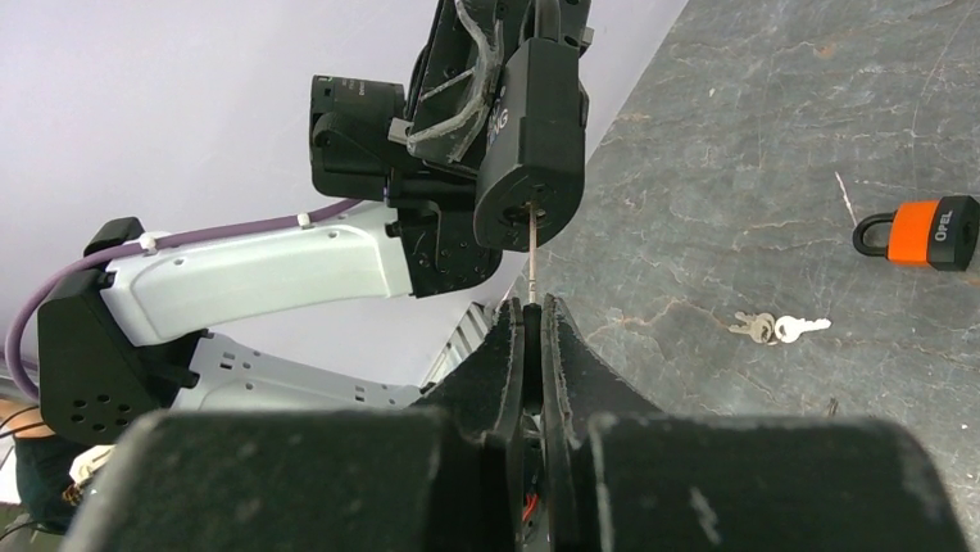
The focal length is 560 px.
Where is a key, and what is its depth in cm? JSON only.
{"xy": [790, 326], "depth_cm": 41.8}
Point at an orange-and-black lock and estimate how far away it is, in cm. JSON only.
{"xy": [934, 225], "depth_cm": 34.3}
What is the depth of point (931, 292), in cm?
35.1
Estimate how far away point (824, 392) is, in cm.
38.0
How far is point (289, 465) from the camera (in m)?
0.032
